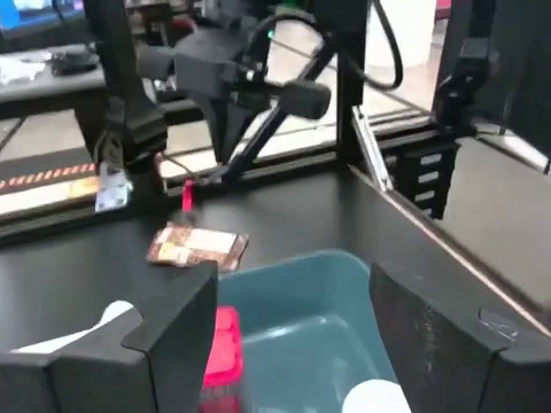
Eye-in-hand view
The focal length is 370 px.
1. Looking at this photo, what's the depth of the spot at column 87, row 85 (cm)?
80.2
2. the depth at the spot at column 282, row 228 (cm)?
53.7
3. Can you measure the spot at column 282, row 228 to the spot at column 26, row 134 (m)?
3.664
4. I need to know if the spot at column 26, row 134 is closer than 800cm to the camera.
yep
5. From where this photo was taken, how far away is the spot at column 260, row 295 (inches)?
14.2
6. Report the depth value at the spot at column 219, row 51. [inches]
11.8
